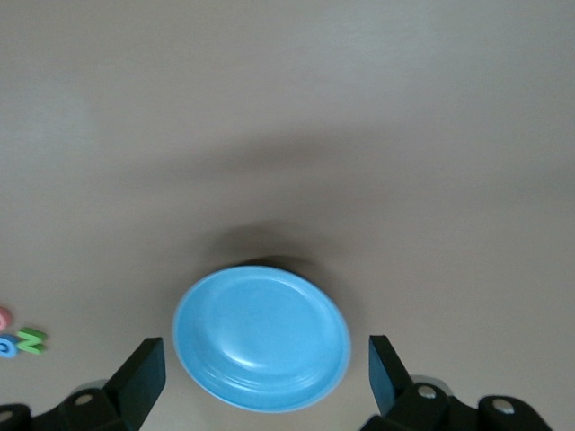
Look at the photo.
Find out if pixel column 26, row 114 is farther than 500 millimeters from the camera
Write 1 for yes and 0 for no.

0

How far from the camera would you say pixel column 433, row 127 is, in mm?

316 millimeters

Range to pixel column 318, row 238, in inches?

14.3 inches

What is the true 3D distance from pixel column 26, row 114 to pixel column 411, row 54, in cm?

37.9 centimeters

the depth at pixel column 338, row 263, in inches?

14.5 inches

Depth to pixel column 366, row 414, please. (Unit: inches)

16.9 inches

